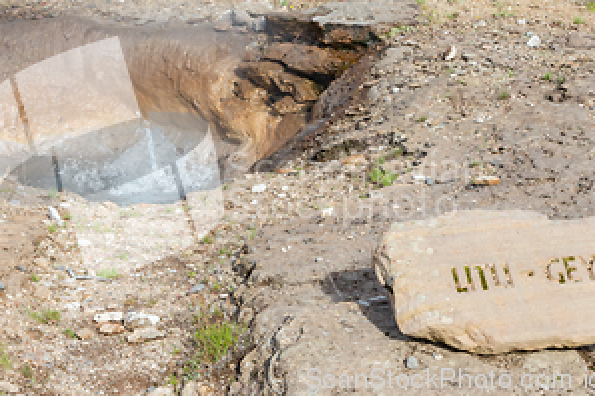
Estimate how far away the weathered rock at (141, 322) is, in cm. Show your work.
Edge pixels: (123, 320), (159, 320)
Physical size ≈ 22.2 cm
Size in pixels = 159 - 123 = 36 px
Focal length ≈ 610 px
Depth = focal length · physical size / size in pixels = 610 · 22.2 / 36 = 376.2 cm
